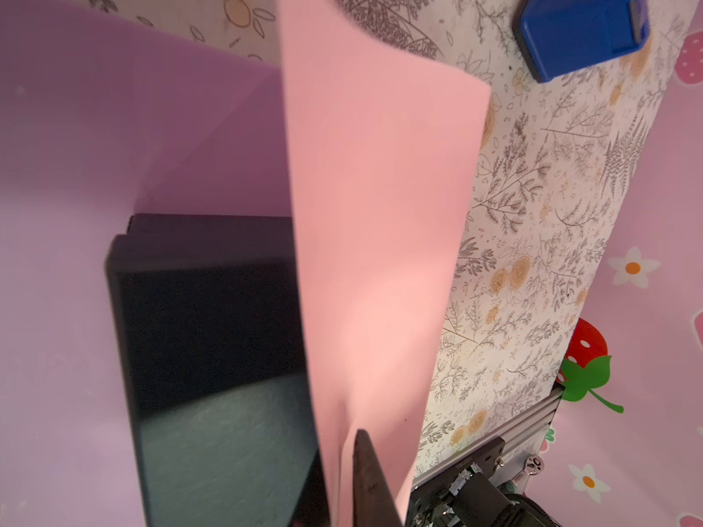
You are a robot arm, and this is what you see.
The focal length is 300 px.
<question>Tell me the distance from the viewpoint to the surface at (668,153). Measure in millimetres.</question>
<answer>Close to 466 mm.</answer>
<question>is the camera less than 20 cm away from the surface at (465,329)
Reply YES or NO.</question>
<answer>NO</answer>
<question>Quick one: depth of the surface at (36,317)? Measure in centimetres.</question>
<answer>Its depth is about 12.2 cm.</answer>
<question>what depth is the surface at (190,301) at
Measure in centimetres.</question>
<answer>Roughly 8.4 cm from the viewpoint.</answer>
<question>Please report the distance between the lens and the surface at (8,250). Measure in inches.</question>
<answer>Maybe 4.4 in.</answer>
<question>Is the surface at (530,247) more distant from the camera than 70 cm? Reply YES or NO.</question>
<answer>NO</answer>
